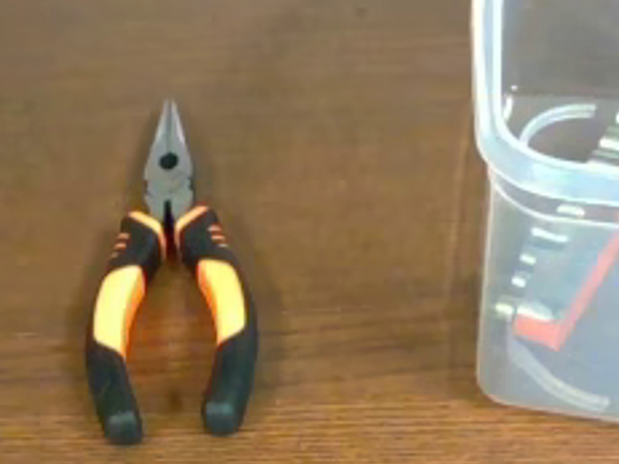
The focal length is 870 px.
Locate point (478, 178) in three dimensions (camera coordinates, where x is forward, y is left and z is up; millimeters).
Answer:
(340, -62, 19)

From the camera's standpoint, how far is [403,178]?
34.1 cm

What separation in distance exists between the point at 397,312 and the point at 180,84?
0.535 feet

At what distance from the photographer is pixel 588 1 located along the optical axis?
34.7 centimetres

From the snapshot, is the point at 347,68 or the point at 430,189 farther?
the point at 347,68

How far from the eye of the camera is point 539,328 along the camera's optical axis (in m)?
0.228

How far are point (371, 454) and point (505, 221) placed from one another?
87 mm

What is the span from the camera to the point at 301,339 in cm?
28.4

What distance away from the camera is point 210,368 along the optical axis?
275 millimetres

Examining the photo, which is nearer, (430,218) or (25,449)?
(25,449)

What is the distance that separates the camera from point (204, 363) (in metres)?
0.277

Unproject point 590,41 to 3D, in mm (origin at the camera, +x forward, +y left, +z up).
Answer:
(358, -107, 72)

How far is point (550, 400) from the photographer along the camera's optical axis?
25.3 centimetres

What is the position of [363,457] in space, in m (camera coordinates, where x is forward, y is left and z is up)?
(0.251, -0.015, -0.065)

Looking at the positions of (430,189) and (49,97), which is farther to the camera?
(49,97)

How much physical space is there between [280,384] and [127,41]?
0.221 metres

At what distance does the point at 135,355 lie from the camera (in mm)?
280

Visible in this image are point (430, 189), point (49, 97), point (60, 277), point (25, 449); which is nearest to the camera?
point (25, 449)

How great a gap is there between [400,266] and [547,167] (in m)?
0.118

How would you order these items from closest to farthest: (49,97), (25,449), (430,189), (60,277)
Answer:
(25,449)
(60,277)
(430,189)
(49,97)

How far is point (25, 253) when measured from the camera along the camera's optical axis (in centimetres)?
31.6

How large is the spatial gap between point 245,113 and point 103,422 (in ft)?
0.550
